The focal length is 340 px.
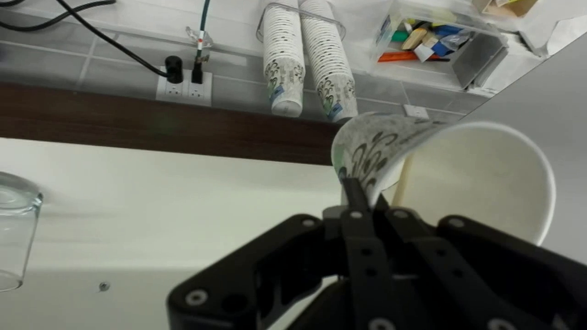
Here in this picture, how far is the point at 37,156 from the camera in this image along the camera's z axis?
0.894 feet

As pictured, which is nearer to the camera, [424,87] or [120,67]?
[120,67]

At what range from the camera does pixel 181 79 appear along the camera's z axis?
29.96 inches

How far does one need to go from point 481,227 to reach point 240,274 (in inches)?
3.32

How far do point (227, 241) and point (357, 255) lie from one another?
1.285 feet

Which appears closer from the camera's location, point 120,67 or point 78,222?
point 78,222

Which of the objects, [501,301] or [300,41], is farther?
[300,41]

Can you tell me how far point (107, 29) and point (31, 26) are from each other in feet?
0.46

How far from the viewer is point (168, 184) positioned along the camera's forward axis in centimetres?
32.5

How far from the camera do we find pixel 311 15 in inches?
34.05

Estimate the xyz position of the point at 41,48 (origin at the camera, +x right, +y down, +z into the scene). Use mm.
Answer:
(-531, -247, 702)

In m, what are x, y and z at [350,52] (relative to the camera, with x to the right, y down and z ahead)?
(0.168, -0.351, 1.035)

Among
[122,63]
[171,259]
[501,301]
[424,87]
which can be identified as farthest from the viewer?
[424,87]

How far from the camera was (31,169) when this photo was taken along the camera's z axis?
285 mm

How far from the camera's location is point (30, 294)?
45.5 cm

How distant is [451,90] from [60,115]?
1.17 m

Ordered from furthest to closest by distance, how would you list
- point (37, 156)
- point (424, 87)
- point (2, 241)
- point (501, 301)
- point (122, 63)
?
1. point (424, 87)
2. point (122, 63)
3. point (2, 241)
4. point (37, 156)
5. point (501, 301)

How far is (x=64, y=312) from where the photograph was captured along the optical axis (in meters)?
0.46

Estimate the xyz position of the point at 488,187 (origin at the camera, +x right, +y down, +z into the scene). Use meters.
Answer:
(0.103, 0.011, 0.180)

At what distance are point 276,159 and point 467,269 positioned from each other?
0.774ft

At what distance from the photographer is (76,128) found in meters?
0.27

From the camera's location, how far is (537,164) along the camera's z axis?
0.15 meters

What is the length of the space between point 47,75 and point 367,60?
830mm
